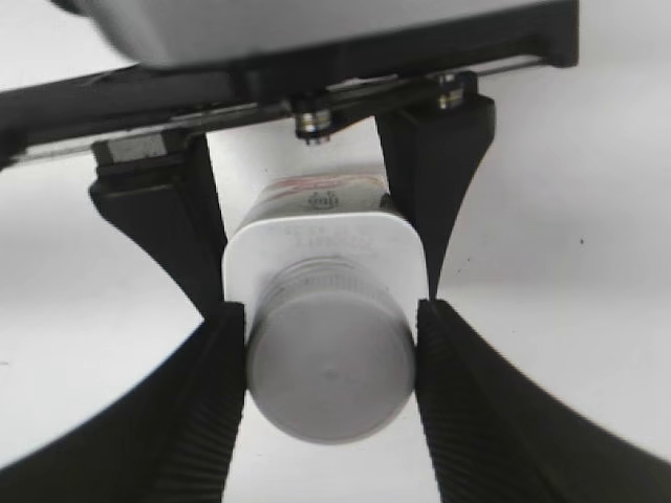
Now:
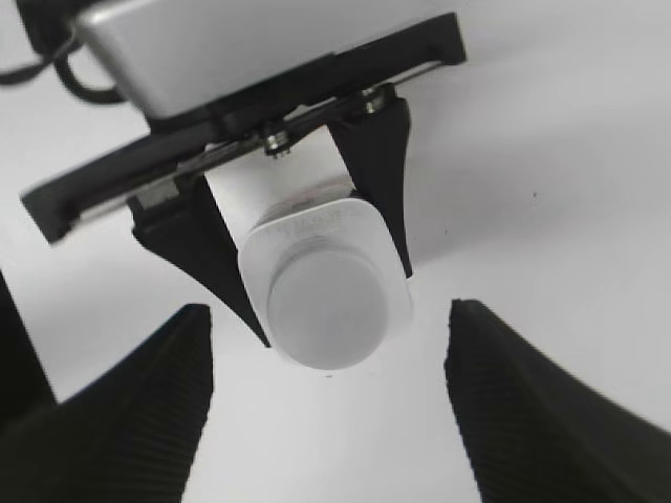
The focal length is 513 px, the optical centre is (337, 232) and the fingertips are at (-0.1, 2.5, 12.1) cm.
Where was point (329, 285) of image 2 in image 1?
[339, 337]
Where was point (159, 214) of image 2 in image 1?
[133, 174]
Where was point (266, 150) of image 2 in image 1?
[298, 129]
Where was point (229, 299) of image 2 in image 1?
[195, 294]
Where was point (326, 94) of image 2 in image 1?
[390, 71]
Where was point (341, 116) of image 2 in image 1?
[405, 105]
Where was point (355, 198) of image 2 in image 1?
[394, 215]
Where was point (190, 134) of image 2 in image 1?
[195, 84]
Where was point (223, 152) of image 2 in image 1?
[236, 112]
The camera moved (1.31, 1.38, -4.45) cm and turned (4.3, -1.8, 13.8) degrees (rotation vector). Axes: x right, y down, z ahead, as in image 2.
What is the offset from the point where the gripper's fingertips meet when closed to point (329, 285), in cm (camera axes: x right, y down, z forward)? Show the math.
Match in image 1: (339, 337)
Lens distortion: small
Without the rotation = (339, 337) rotated by (-4.3, 1.8, -13.8) degrees = (385, 372)
Disparity in y = 372 - 285 = 87 px
Pixels from centre = 372 - 232 = 140 px
Depth = (focal length × move down - pixels from centre × move ahead) / disparity = (513 × 1.38 - 140 × (-4.45)) / 87 = (707.94 - (-623)) / 87 = 1330.94 / 87 = 15.3 cm
Right of the camera = (x - centre x) × depth / focal length = (329 - 337) × 15.3 / 513 = -0.2 cm
Down from the camera = (y - centre y) × depth / focal length = (285 - 232) × 15.3 / 513 = 1.6 cm
Offset = (right, down, depth) - fingertips = (-0.2, 1.6, 15.3) - (-0.1, 2.5, 12.1) = (-0.1, -0.9, 3.2) cm
Would closing now pinch that exact spot? no
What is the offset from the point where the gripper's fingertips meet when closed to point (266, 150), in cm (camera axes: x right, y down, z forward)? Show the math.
Match in image 1: (298, 129)
Lens distortion: small
Without the rotation = (298, 129) rotated by (-4.3, 1.8, -13.8) degrees = (296, 179)
Disparity in x = 296 - 266 = 30 px
Pixels from centre = 296 - 337 = -41 px
Depth = (focal length × move right - pixels from centre × move ahead) / disparity = (513 × 1.31 - (-41) × (-4.45)) / 30 = (672.03 - 182.45) / 30 = 489.58 / 30 = 16.3 cm
Right of the camera = (x - centre x) × depth / focal length = (266 - 337) × 16.3 / 513 = -2.3 cm
Down from the camera = (y - centre y) × depth / focal length = (150 - 232) × 16.3 / 513 = -2.6 cm
Offset = (right, down, depth) - fingertips = (-2.3, -2.6, 16.3) - (-0.1, 2.5, 12.1) = (-2.2, -5.1, 4.2) cm
Would closing now pinch that exact spot? no
